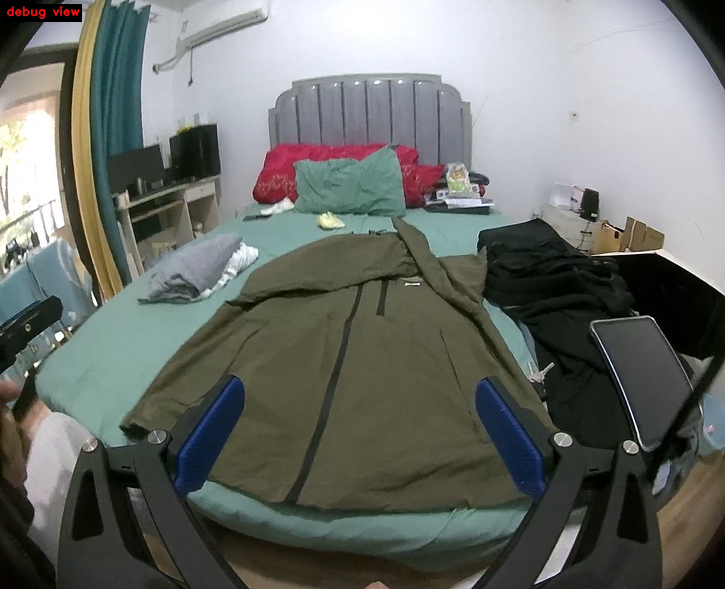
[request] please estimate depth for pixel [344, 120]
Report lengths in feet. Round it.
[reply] The depth is 5 ft.
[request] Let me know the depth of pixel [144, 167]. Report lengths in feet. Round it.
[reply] The camera is 5 ft from pixel [144, 167].
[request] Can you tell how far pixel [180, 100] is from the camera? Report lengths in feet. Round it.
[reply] Its depth is about 5 ft.
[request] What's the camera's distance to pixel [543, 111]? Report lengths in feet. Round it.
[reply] 5 ft.
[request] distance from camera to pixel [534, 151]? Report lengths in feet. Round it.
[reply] That's 5 ft.
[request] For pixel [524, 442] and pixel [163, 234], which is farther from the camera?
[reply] Pixel [163, 234] is more distant.
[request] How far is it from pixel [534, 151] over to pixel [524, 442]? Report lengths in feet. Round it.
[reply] Just about 8 ft.
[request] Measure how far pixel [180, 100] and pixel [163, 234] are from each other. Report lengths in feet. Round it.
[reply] Somewhere around 4 ft.
